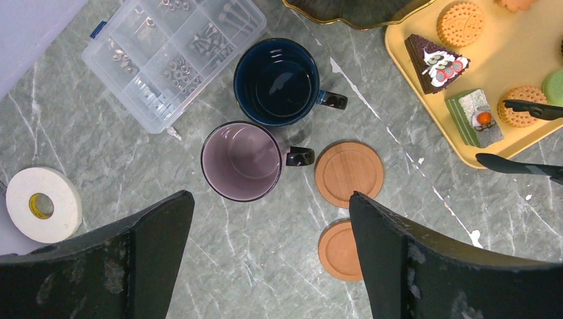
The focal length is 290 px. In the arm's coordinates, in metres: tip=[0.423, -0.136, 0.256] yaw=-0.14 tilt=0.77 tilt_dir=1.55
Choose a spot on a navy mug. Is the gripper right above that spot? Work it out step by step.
Navy mug: at (278, 93)
Going straight down, the gripper lands at: (293, 159)
Offset right in the image ≈ -0.025 m
Offset up in the image ≈ 0.078 m
Image right, in the arm's axes = (cos(yaw), sin(yaw)) = (cos(-0.14), sin(-0.14)) = (0.990, -0.140)
Image up, in the arm's axes = (-sin(yaw), cos(yaw)) = (0.140, 0.990)
Move = offset right × image right + offset up × image up = -0.025 × (0.990, -0.140) + 0.078 × (0.140, 0.990) = (-0.014, 0.081) m
Target = tip + move = (0.423, -0.136) + (-0.014, 0.081) = (0.409, -0.055) m
Length of the move = √((-0.014)² + 0.081²) = 0.082 m
Lined up (within 0.02 m)? 0.082 ≥ 0.02, so no
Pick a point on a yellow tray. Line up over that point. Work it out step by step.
Yellow tray: at (514, 53)
Going straight down, the gripper lands at: (293, 159)
Offset right in the image ≈ 0.255 m
Offset up in the image ≈ 0.125 m
Image right, in the arm's axes = (cos(yaw), sin(yaw)) = (cos(-0.14), sin(-0.14)) = (0.990, -0.140)
Image up, in the arm's axes = (-sin(yaw), cos(yaw)) = (0.140, 0.990)
Move = offset right × image right + offset up × image up = 0.255 × (0.990, -0.140) + 0.125 × (0.140, 0.990) = (0.270, 0.088) m
Target = tip + move = (0.423, -0.136) + (0.270, 0.088) = (0.693, -0.048) m
Length of the move = √(0.270² + 0.088²) = 0.284 m
Lined up to begin with (within 0.02 m)? 0.284 ≥ 0.02, so no
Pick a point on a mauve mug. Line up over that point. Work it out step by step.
Mauve mug: at (245, 156)
Going straight down, the gripper lands at: (293, 159)
Offset right in the image ≈ -0.070 m
Offset up in the image ≈ -0.005 m
Image right, in the arm's axes = (cos(yaw), sin(yaw)) = (cos(-0.14), sin(-0.14)) = (0.990, -0.140)
Image up, in the arm's axes = (-sin(yaw), cos(yaw)) = (0.140, 0.990)
Move = offset right × image right + offset up × image up = -0.070 × (0.990, -0.140) + (-0.005) × (0.140, 0.990) = (-0.070, 0.005) m
Target = tip + move = (0.423, -0.136) + (-0.070, 0.005) = (0.353, -0.131) m
Length of the move = √((-0.070)² + 0.005²) = 0.070 m
Lined up to begin with (within 0.02 m)? 0.070 ≥ 0.02, so no
